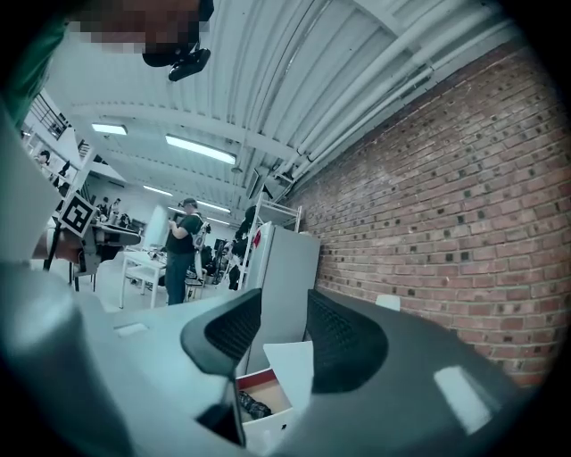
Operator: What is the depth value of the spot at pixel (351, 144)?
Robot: 1.24 m
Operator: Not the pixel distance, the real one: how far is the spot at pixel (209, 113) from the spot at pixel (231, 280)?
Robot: 2.21 m
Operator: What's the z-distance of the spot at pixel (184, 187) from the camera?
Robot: 3.74 m
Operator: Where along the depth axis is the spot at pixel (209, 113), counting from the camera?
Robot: 1.43 m
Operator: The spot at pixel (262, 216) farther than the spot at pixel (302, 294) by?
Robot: 0.93 m
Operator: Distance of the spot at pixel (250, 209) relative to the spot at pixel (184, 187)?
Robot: 3.64 m
